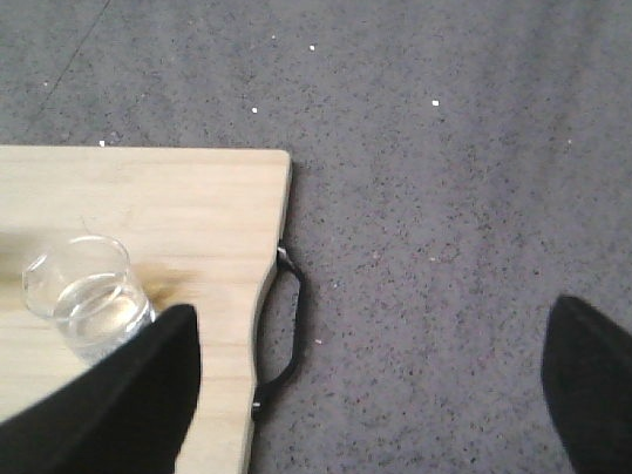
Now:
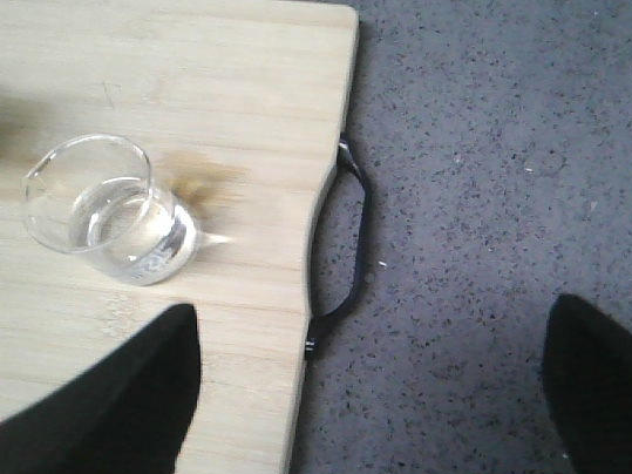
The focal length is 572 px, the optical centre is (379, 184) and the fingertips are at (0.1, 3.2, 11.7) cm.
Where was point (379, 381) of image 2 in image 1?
[318, 436]
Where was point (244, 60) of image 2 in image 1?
[199, 192]
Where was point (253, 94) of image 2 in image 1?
[207, 216]
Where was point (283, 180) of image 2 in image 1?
[231, 277]
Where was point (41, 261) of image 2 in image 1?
[22, 358]
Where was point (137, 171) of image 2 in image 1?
[116, 267]
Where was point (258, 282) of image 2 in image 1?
[211, 357]
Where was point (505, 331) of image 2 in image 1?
[422, 383]
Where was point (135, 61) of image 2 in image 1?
[108, 199]
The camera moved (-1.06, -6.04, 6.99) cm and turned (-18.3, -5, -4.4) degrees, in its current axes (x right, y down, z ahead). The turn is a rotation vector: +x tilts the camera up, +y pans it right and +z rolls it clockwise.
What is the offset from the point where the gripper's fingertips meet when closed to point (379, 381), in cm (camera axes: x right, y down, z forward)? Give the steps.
Same point in image 1: (318, 436)
Lens distortion: small
Corrected for the turn = (318, 436) rotated by (18.3, 5, 4.4) degrees = (361, 235)
Disparity in y = 235 - 381 = -146 px
Pixels from centre = 235 - 184 = 51 px
Depth = (focal length * move down - pixels from centre * move ahead) / disparity = (572 * (-6.04) - 51 * 6.99) / (-146) = (-3454.88 - 356.49) / (-146) = -3811.37 / (-146) = 26.1 cm
Right of the camera = (x - centre x) * depth / focal length = (379 - 379) * 26.1 / 572 = 0.0 cm
Down from the camera = (y - centre y) * depth / focal length = (381 - 184) * 26.1 / 572 = 9.0 cm
From the fingertips = (right, down, depth) - fingertips = (0.0, 9.0, 26.1) - (0.1, 3.2, 11.7) = (-0.1, 5.8, 14.4) cm
Would the fingertips close on that exact spot? no
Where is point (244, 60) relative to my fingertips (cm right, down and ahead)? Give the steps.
Same point in image 1: (199, 192)
Lens distortion: small
Corrected for the turn = (199, 192) rotated by (18.3, 5, 4.4) degrees = (252, -7)
Disparity in y = -7 - 60 = -67 px
Pixels from centre = -7 - 184 = -191 px
Depth = (focal length * move down - pixels from centre * move ahead) / disparity = (572 * (-6.04) - (-191) * 6.99) / (-67) = (-3454.88 - (-1335.09)) / (-67) = -2119.79 / (-67) = 31.6 cm
Right of the camera = (x - centre x) * depth / focal length = (244 - 379) * 31.6 / 572 = -7.5 cm
Down from the camera = (y - centre y) * depth / focal length = (60 - 184) * 31.6 / 572 = -6.9 cm
From the fingertips = (right, down, depth) - fingertips = (-7.5, -6.9, 31.6) - (0.1, 3.2, 11.7) = (-7.6, -10.1, 19.9) cm
Would the fingertips close on that exact spot? no
